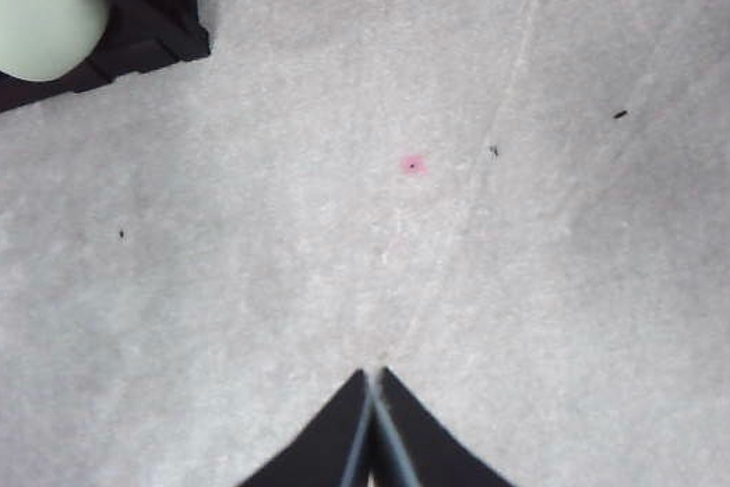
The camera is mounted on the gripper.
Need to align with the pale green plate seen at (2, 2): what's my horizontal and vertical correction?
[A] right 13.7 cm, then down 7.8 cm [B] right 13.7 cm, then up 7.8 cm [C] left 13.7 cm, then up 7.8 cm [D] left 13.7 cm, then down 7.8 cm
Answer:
C
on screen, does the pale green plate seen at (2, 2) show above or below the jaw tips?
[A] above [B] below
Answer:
A
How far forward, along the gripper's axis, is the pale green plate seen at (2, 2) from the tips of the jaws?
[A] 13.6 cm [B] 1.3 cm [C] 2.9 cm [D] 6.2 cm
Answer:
A
